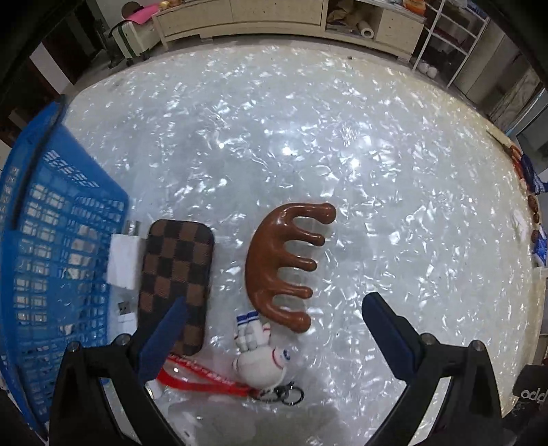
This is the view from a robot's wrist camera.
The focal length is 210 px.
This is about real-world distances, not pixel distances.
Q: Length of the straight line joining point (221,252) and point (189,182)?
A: 7.8 cm.
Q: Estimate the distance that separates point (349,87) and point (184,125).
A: 21.7 cm.
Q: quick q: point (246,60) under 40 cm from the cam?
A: Yes.
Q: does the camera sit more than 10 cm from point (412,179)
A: Yes.
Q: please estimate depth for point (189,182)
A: 19.2 cm.
